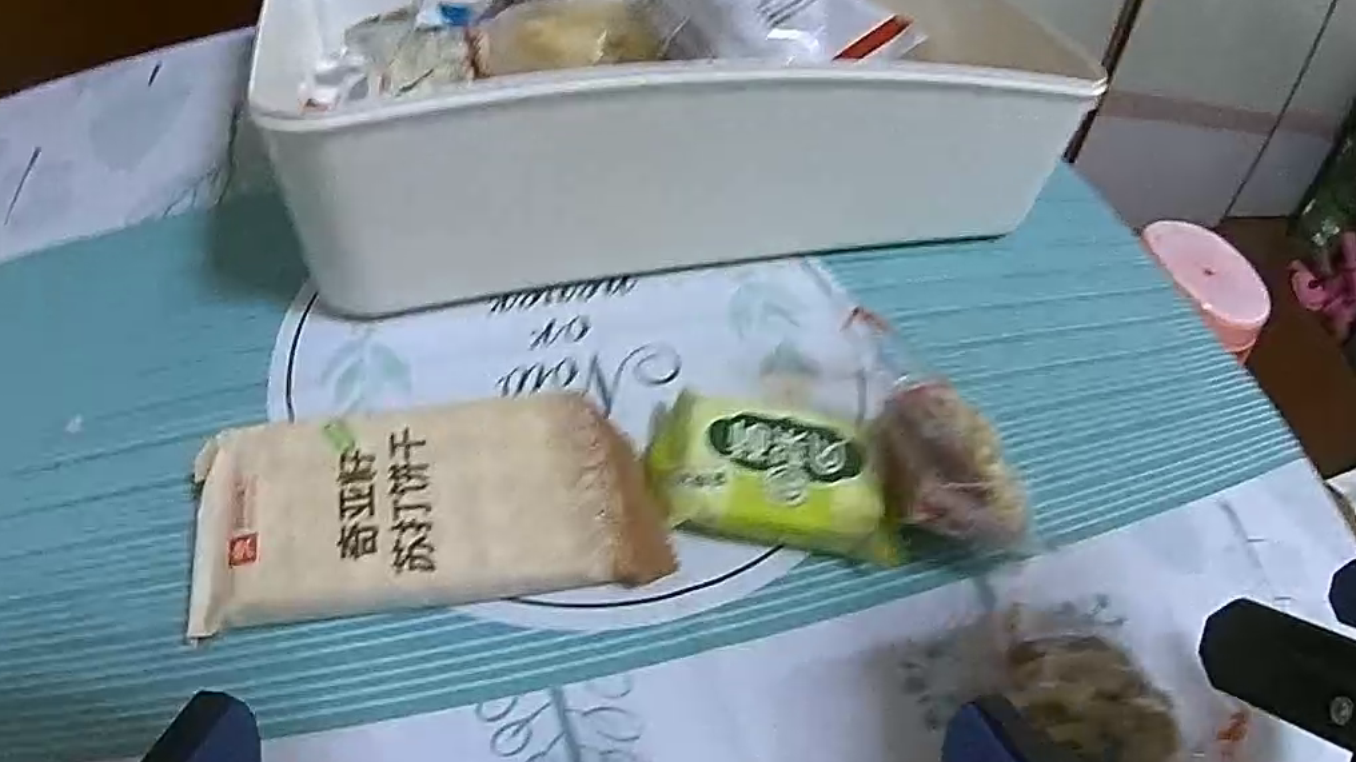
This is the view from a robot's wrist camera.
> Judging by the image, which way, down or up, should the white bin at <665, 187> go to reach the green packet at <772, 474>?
down
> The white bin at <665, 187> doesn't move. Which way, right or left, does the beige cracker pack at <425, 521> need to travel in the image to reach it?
right
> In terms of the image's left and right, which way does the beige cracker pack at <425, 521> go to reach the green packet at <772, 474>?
right
